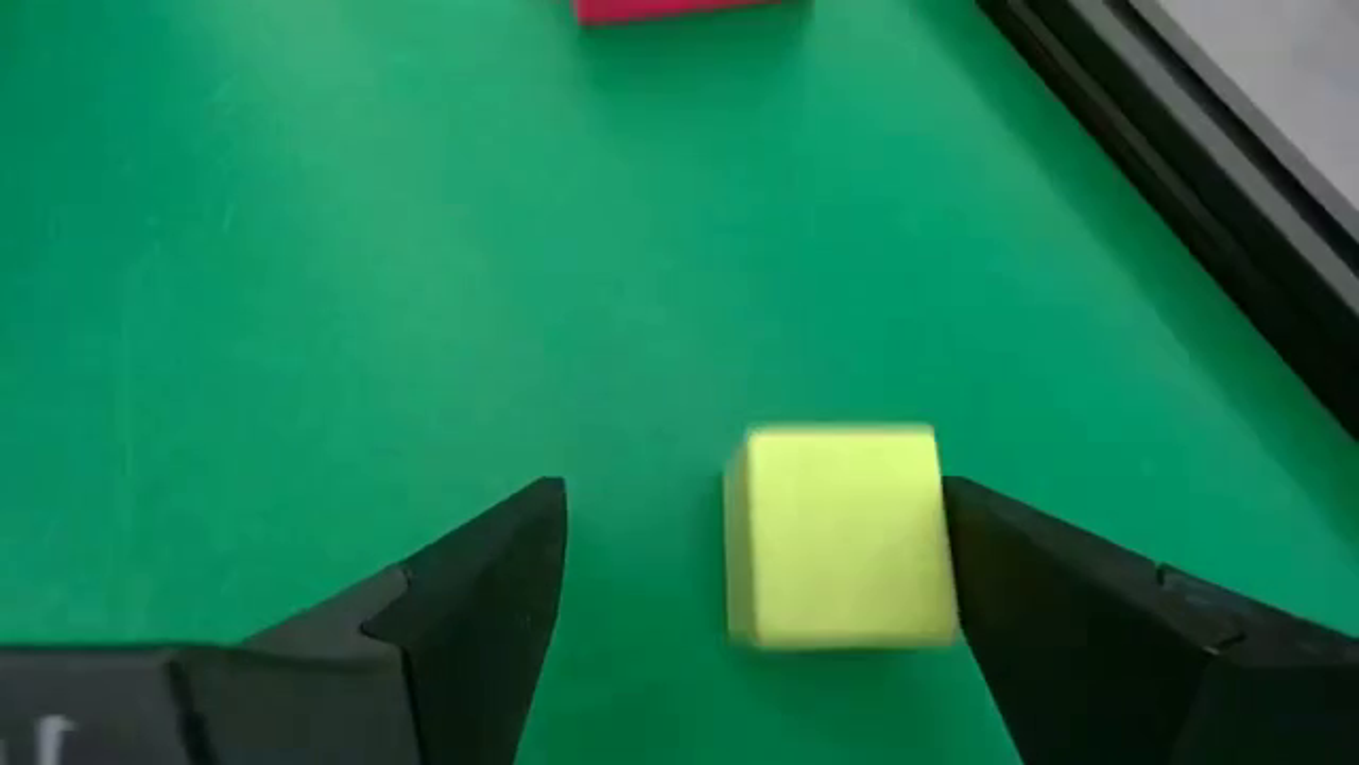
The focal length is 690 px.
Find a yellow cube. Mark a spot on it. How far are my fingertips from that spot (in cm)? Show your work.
Where the fingertips would meet: pixel (750, 502), depth ~ 10.9 cm
Yellow cube: pixel (839, 534), depth ~ 9.9 cm
Ahead = object depth - fingertip depth = 9.9 - 10.9 = -1.0 cm
Right of the fingertips ~ 1.2 cm
Down from the fingertips ~ 0.3 cm
Straight-line distance = sqrt(ahead**2 + right**2 + down**2) = sqrt((-1.0)**2 + 1.2**2 + 0.3**2) = 1.6 cm
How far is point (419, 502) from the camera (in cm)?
12.3
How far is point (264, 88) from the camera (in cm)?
15.0
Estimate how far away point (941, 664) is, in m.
0.121
